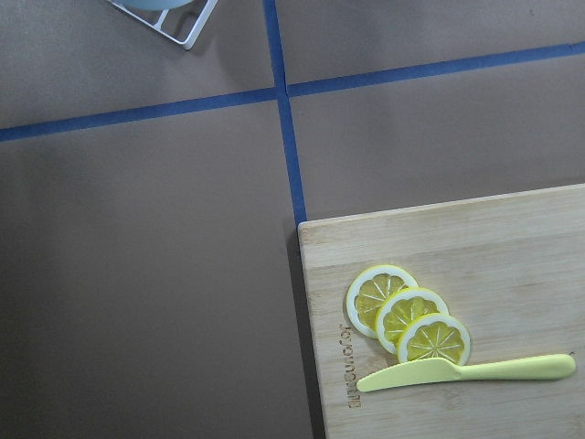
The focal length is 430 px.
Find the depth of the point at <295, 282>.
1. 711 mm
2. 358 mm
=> 2. 358 mm
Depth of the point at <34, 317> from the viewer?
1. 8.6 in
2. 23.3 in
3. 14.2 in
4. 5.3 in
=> 3. 14.2 in
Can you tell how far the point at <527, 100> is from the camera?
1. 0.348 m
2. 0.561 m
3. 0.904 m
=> 1. 0.348 m
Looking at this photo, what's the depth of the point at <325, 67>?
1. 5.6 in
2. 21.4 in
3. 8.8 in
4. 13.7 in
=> 4. 13.7 in
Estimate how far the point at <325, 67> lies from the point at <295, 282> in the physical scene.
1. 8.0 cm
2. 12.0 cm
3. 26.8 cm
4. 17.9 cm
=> 4. 17.9 cm
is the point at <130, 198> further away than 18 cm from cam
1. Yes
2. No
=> 1. Yes
